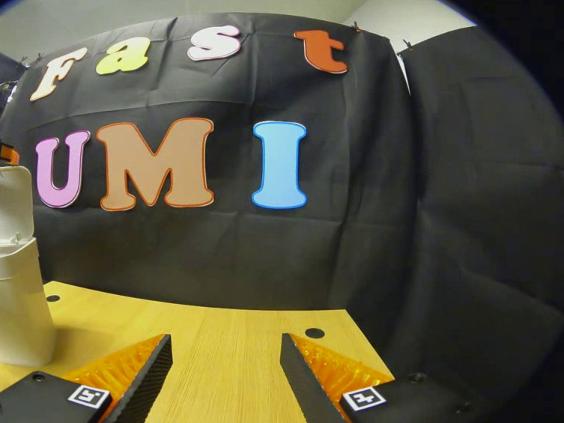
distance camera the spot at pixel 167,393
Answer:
Close to 269 mm.
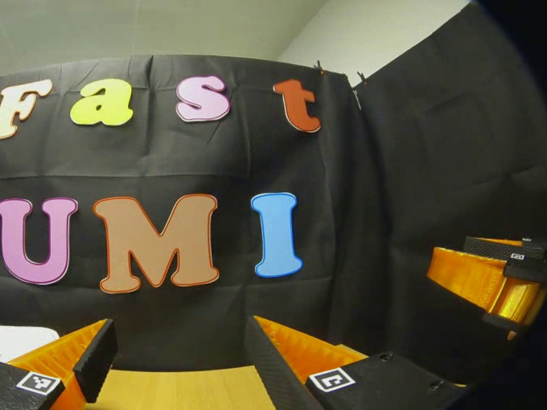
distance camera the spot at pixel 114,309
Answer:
Close to 525 mm.
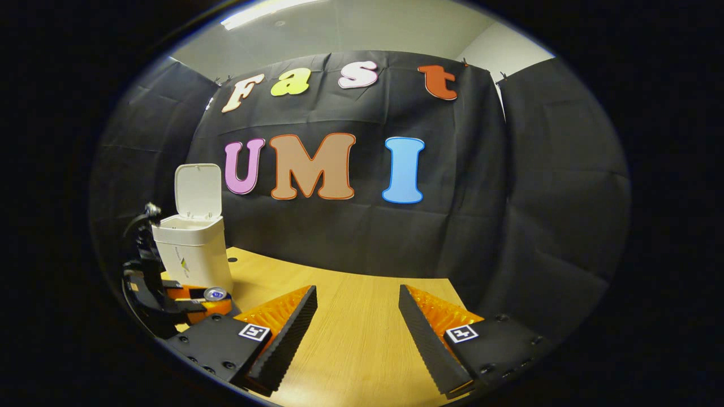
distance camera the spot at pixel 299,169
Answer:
Close to 680 mm.
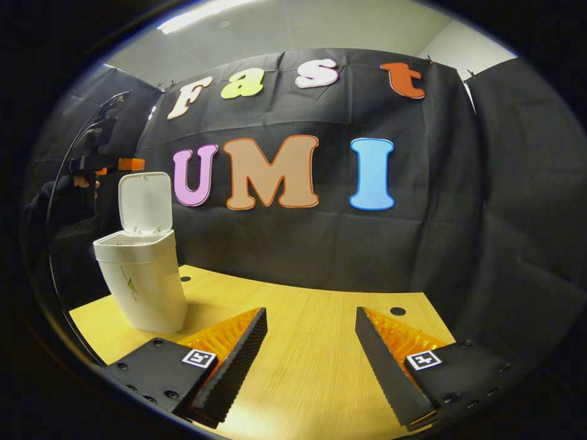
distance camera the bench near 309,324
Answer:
Close to 472 mm.
